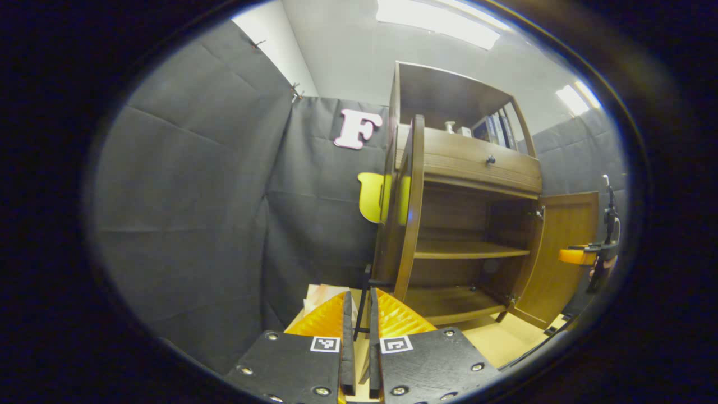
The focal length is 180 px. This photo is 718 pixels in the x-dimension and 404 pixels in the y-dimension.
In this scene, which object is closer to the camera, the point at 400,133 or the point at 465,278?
the point at 400,133

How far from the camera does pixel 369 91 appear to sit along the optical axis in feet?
6.61

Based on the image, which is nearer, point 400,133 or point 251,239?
point 400,133

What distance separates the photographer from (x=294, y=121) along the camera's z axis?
0.99 m

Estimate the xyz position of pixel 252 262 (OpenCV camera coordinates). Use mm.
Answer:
(-501, 314, 700)

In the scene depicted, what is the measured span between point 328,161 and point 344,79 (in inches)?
69.27

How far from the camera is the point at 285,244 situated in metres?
0.89

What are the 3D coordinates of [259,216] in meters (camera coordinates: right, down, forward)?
(-0.489, 0.067, 0.798)

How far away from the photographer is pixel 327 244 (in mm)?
950

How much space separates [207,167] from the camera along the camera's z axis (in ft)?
1.62

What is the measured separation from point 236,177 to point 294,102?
778 mm

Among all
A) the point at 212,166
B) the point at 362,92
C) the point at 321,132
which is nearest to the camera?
the point at 212,166

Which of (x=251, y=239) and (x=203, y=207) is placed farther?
(x=251, y=239)

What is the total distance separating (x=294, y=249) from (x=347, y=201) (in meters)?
0.42

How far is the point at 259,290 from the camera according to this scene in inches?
27.71

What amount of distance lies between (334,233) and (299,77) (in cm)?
189.4

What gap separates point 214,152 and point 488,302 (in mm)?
1378

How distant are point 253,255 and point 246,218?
0.20 metres

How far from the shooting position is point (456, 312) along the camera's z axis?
1.642 feet

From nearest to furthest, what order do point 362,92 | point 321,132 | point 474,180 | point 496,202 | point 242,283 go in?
point 474,180
point 242,283
point 496,202
point 321,132
point 362,92

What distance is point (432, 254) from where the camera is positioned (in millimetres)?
440

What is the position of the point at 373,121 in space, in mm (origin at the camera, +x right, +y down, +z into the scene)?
(102, -630, 1079)

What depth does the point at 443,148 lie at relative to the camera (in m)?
0.45
